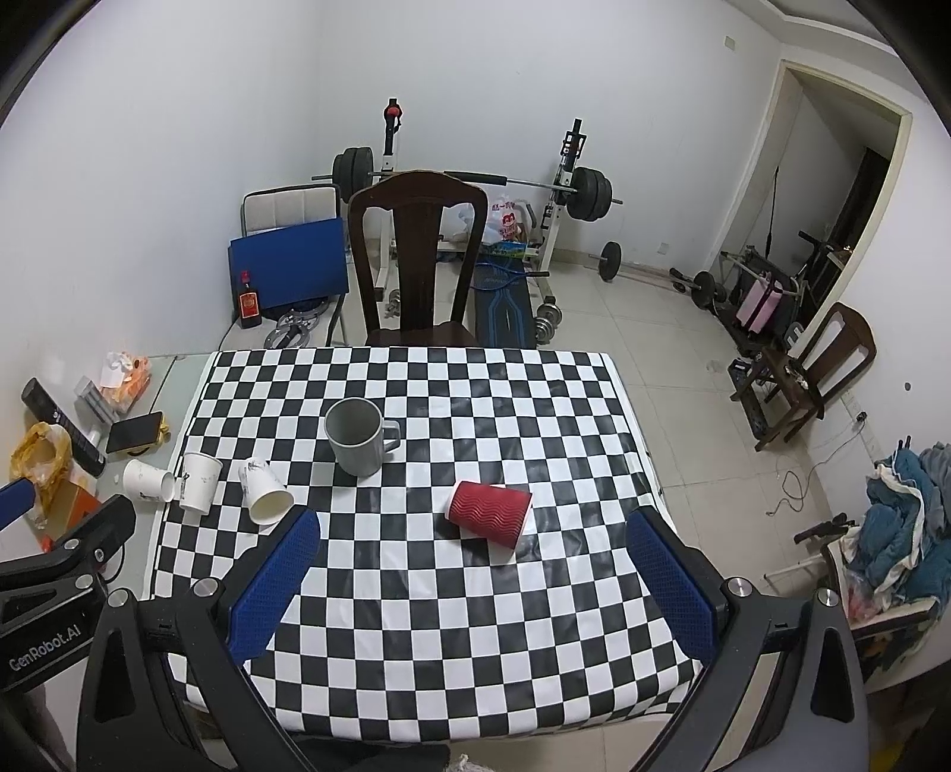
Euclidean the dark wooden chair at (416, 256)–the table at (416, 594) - 38.3 in
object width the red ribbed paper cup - 4.1 in
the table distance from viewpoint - 18.0 in
